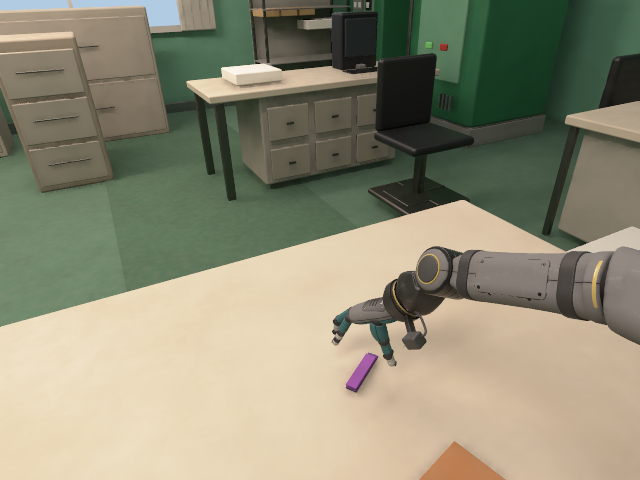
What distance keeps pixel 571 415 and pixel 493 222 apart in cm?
63.2

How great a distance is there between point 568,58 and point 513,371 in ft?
16.378

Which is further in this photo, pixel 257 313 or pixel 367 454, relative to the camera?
pixel 257 313

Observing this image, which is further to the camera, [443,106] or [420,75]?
[443,106]

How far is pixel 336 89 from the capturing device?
10.469ft

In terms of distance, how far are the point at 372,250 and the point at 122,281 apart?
1.732 metres

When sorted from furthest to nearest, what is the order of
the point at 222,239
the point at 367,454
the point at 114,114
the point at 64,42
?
the point at 114,114 > the point at 64,42 > the point at 222,239 > the point at 367,454

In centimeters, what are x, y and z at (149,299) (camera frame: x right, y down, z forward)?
(-36.7, 12.8, 92.3)

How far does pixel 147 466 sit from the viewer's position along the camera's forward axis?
0.595m

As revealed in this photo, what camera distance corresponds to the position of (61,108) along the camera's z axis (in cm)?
318.4

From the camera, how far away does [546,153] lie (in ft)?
12.829

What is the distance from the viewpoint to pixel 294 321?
0.850 m

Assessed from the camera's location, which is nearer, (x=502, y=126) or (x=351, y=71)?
(x=351, y=71)

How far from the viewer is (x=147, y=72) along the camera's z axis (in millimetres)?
4416

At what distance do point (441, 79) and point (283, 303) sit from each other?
3870 millimetres

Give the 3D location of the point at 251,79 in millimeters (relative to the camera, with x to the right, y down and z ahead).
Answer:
(-483, -1132, 3022)

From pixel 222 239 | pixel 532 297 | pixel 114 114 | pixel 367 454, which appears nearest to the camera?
pixel 532 297

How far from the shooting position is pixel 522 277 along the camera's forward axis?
44.7 cm

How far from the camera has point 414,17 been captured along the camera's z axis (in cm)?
430.5

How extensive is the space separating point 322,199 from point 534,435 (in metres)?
2.604

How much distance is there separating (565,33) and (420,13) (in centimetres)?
164.5

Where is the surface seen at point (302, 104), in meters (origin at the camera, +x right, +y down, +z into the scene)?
(-0.127, -0.980, 3.099)

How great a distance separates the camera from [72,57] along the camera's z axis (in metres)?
3.079
